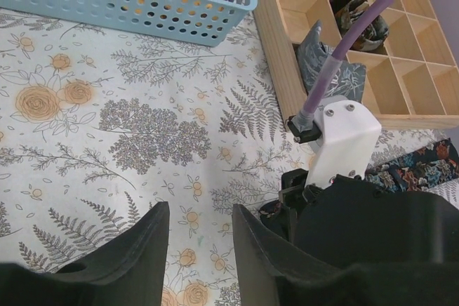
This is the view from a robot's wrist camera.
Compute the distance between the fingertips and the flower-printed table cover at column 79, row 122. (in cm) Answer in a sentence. Measured from the fingertips, the flower-printed table cover at column 79, row 122 is 22.2cm away.
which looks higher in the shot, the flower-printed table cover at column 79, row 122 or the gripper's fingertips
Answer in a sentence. The flower-printed table cover at column 79, row 122 is higher in the shot.
